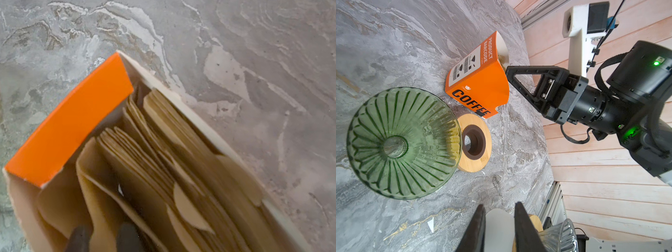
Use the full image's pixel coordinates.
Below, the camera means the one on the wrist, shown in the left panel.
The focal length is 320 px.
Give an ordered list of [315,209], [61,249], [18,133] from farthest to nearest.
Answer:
[18,133]
[315,209]
[61,249]

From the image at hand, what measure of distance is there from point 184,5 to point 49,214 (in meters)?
0.16

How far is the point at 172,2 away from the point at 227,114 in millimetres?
83

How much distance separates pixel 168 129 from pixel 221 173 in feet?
0.07

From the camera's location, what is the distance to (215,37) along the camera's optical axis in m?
0.21

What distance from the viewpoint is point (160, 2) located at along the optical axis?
0.738 ft

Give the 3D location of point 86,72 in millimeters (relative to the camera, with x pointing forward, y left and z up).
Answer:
(232, 63, 37)

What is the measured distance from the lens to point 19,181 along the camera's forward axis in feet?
0.34

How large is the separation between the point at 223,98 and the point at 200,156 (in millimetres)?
99

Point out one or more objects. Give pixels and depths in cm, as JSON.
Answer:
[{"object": "orange cardboard carton", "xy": [72, 122], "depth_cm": 10.6}, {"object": "brown paper filter", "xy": [95, 177], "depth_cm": 11.1}]

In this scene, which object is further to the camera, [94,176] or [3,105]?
[3,105]

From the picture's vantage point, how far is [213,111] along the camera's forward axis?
207 millimetres

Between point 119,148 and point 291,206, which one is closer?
point 119,148

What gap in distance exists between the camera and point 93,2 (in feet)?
0.79

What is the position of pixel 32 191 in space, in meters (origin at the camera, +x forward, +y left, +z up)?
(0.105, 0.045, -0.020)

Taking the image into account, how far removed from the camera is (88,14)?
239mm

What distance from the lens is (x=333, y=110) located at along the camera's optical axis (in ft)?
0.63

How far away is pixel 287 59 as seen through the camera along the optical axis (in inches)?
7.88
